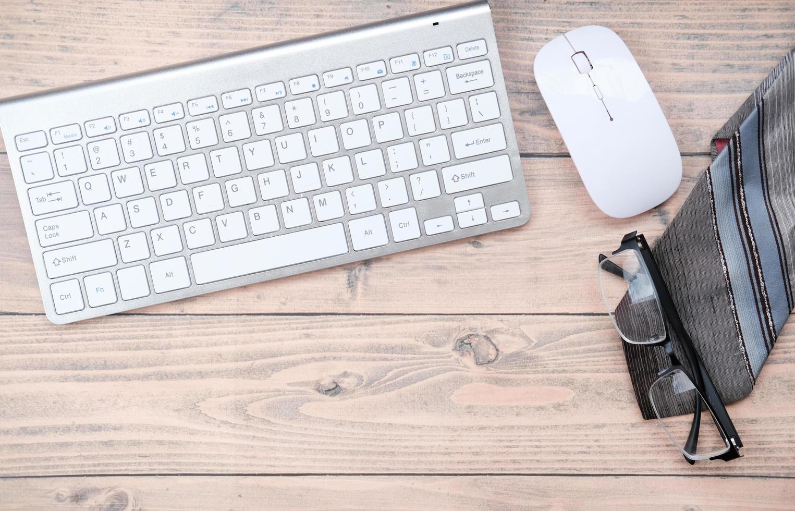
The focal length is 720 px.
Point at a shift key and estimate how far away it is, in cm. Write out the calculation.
Position in the image: (80, 258)
Endpoints: (45, 266), (115, 251)
Span in pixels = sqrt((115 - 45)**2 + (266 - 251)**2) = 72 px
Real span ~ 4.1 cm
Depth = focal length * real span / span in pixels = 720 * 4.1 / 72 = 41.0 cm
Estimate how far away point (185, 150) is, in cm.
41.5
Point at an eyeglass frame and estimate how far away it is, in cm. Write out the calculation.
Position in the image: (687, 350)
Endpoints: (625, 235), (729, 459)
Span in pixels = sqrt((729 - 625)**2 + (459 - 235)**2) = 247 px
Real span ~ 13.9 cm
Depth = focal length * real span / span in pixels = 720 * 13.9 / 247 = 40.5 cm
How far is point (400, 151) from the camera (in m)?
0.417
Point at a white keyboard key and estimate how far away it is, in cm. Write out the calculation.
Position in the image: (269, 253)
Endpoints: (194, 269), (343, 238)
Span in pixels = sqrt((343 - 194)**2 + (269 - 238)**2) = 152 px
Real span ~ 8.8 cm
Depth = focal length * real span / span in pixels = 720 * 8.8 / 152 = 41.7 cm
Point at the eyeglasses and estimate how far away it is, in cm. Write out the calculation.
Position in the image: (675, 381)
Endpoints: (621, 240), (716, 458)
Span in pixels = sqrt((716 - 621)**2 + (458 - 240)**2) = 238 px
Real span ~ 13.6 cm
Depth = focal length * real span / span in pixels = 720 * 13.6 / 238 = 41.1 cm
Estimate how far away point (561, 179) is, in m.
0.438
